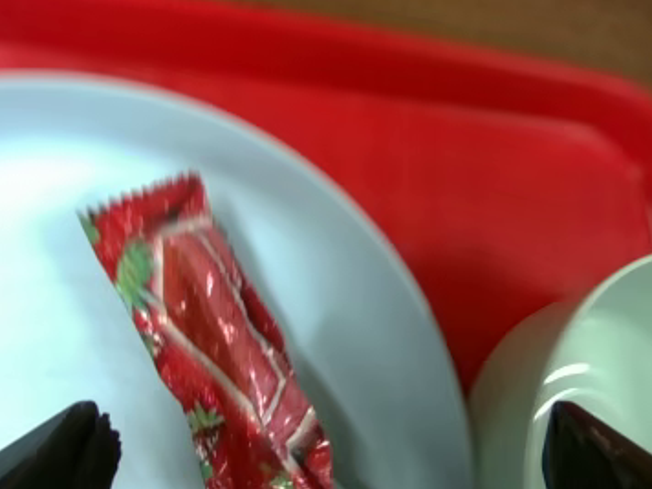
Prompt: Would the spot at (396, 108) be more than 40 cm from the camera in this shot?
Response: No

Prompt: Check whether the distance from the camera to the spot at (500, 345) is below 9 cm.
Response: No

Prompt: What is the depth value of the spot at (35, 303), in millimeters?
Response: 134 mm.

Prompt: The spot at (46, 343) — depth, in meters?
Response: It's 0.134 m away.

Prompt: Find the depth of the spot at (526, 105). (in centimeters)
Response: Maybe 19.7 cm.

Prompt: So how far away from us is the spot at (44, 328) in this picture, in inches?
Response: Estimated at 5.3 in.

